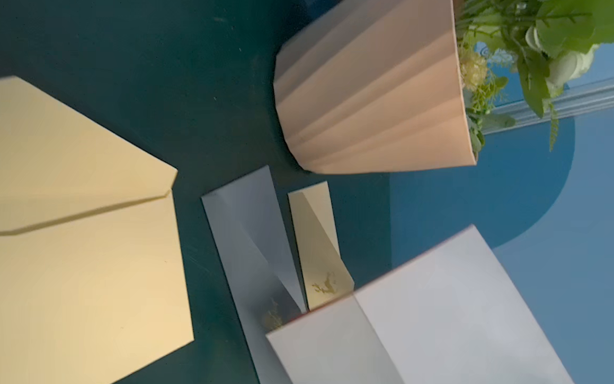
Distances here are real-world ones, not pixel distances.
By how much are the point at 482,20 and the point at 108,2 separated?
0.33 m

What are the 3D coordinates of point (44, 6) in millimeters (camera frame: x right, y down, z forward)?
(-148, -98, 189)

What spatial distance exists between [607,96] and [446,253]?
24.90 inches

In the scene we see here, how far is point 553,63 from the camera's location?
0.36m

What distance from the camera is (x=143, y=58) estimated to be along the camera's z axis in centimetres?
24.7

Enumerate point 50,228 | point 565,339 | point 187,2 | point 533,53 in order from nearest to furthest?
point 50,228, point 187,2, point 533,53, point 565,339

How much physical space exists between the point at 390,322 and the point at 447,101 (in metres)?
0.18

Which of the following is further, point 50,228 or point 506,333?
point 506,333

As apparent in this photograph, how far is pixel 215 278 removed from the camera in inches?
11.25

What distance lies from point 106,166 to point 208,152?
96mm

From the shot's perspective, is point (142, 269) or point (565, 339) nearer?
point (142, 269)

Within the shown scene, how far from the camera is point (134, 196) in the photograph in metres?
0.23

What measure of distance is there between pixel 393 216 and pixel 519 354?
569mm

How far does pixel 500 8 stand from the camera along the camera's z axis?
37.1 centimetres

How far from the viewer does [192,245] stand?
0.27 m

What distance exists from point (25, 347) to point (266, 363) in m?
0.22

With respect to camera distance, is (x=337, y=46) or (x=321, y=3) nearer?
(x=337, y=46)

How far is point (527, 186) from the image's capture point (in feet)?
2.32

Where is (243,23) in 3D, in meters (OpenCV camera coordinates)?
(-0.066, -0.156, 0.361)

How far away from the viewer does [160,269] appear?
0.24 meters

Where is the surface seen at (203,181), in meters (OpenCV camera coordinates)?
(-0.087, -0.007, 0.285)

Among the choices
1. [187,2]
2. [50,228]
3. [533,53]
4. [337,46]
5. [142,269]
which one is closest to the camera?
[50,228]

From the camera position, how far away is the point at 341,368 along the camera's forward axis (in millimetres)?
213
